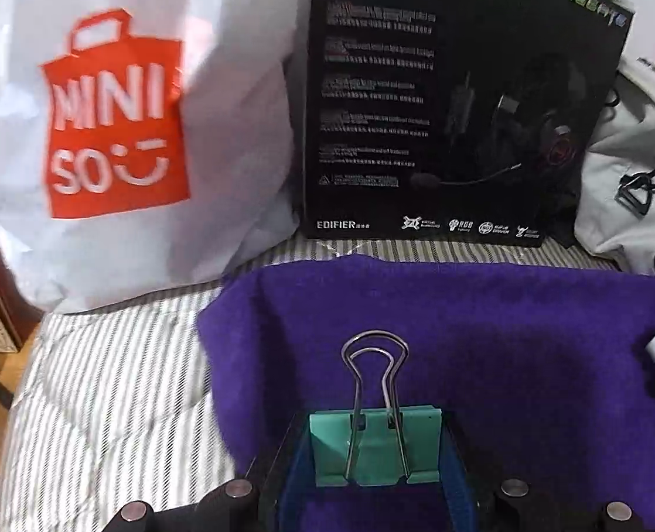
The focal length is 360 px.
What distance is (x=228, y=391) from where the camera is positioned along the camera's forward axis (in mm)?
154

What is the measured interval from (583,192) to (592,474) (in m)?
0.234

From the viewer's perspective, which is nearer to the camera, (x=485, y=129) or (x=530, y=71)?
(x=530, y=71)

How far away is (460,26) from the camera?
0.167 metres

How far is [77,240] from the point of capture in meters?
0.173

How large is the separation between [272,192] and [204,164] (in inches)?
2.82

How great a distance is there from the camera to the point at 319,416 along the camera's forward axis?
0.346 feet

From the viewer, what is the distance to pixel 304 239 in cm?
28.3

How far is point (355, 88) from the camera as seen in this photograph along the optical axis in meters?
0.200

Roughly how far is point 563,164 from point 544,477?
0.732 feet

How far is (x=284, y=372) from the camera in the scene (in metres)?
0.184

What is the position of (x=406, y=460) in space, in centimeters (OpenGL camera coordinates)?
(2.4, -6.1, -9.9)

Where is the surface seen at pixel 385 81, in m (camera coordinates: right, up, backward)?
(0.031, 0.114, -0.197)

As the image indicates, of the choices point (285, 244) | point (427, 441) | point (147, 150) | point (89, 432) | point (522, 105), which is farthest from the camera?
point (285, 244)

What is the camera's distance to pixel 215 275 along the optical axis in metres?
0.236

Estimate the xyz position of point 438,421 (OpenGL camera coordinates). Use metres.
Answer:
(0.034, -0.047, -0.099)

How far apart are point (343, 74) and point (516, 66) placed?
0.108 metres

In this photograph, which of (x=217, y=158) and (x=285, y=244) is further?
(x=285, y=244)

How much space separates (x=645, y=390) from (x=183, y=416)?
31.2 centimetres

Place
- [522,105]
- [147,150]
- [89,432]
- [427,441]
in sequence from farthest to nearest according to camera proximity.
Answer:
[522,105]
[89,432]
[147,150]
[427,441]

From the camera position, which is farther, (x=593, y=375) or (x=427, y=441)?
(x=593, y=375)

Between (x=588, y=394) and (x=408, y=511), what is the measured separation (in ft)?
0.464

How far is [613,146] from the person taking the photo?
0.215 m
